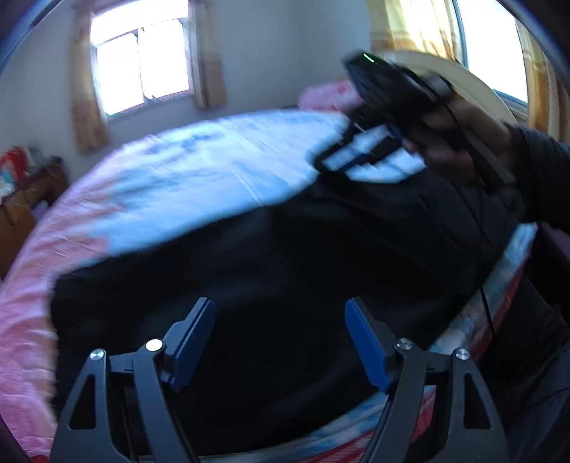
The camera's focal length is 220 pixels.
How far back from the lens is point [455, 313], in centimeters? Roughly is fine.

roughly 14 centimetres

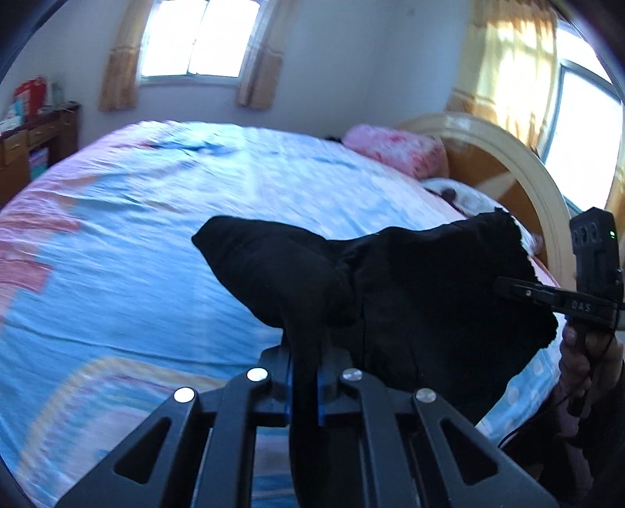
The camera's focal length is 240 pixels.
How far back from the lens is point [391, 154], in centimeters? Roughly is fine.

roughly 114 centimetres

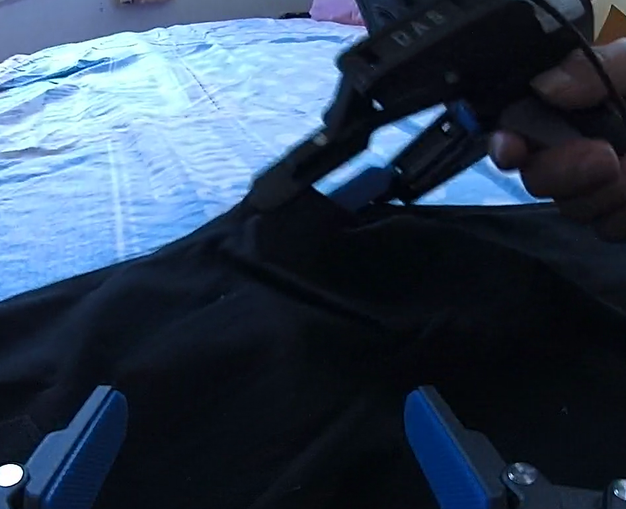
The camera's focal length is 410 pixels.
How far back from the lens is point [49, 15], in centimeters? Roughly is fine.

roughly 149 centimetres

